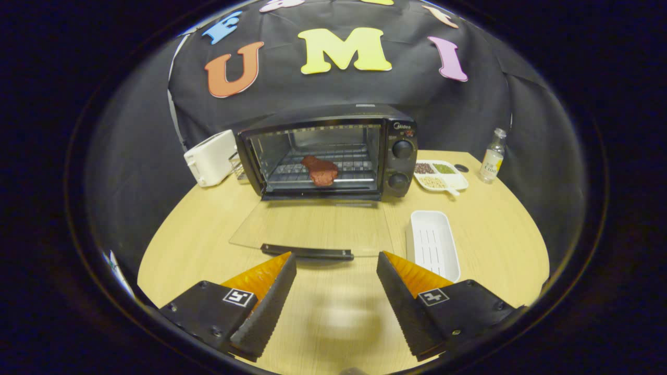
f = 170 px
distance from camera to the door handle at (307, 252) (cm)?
20.9
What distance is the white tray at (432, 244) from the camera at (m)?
0.239
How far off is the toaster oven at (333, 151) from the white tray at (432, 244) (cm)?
40.5
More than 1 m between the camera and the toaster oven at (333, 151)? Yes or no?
No
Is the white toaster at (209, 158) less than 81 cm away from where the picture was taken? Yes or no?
Yes
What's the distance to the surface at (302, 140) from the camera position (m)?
0.529
